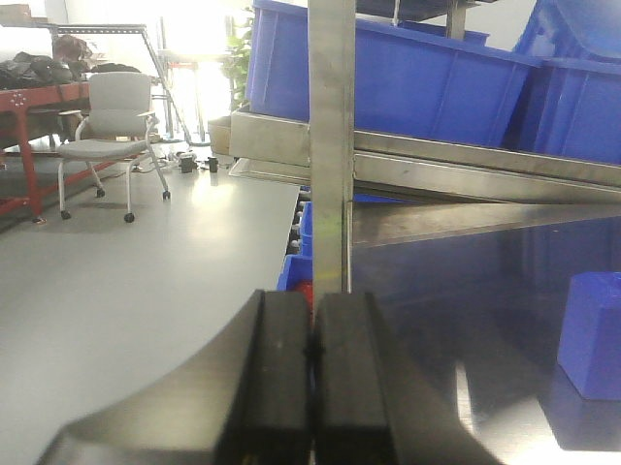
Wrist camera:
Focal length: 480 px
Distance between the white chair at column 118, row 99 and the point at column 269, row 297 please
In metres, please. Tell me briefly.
approx 3.067m
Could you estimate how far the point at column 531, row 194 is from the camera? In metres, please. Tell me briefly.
About 0.745m.
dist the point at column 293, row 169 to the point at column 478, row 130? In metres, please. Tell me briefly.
The distance is about 0.327m.
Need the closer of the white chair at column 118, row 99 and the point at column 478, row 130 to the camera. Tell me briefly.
I'd say the point at column 478, row 130.
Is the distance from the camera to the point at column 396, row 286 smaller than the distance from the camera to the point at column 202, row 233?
yes
